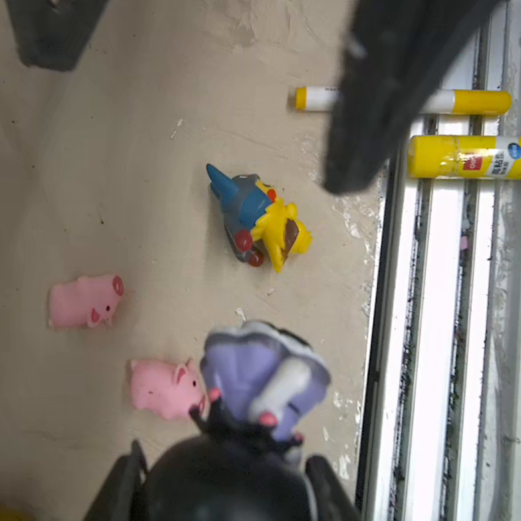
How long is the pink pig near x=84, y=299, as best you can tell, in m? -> Best guess, 0.043 m.
